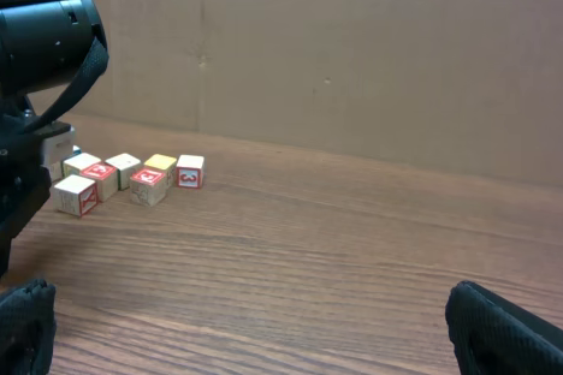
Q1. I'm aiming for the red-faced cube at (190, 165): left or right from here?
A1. left

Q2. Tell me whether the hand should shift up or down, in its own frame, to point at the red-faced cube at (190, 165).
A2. down

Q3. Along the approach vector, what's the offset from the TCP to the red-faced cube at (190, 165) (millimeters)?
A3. 353

